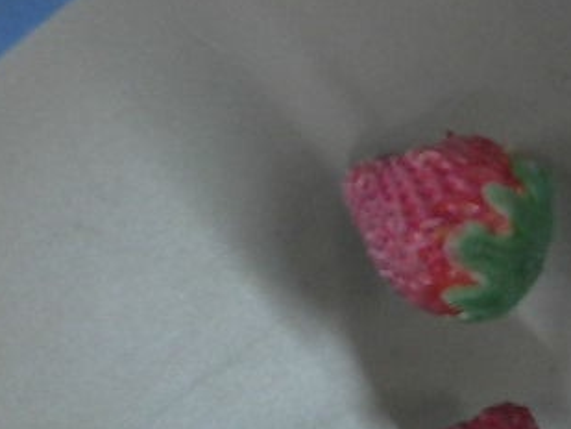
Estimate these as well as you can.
Query: How far off is pixel (x=263, y=348) from whoever took this picture?
Result: 6.7 inches
Query: What's the distance to pixel (x=45, y=407) from the camera position?
Result: 7.0 inches
Query: Depth reading at pixel (x=311, y=163)?
Result: 6.3 inches
Query: Tell me the distance from the camera to pixel (x=109, y=415).
Result: 7.0 inches
Query: Depth to pixel (x=279, y=385), please.
Result: 6.8 inches
Query: Distance of pixel (x=427, y=357) from camera < 16 inches? Write 1 for yes and 0 for no.
Result: 1
Query: What's the depth to pixel (x=461, y=422)?
Result: 6.2 inches
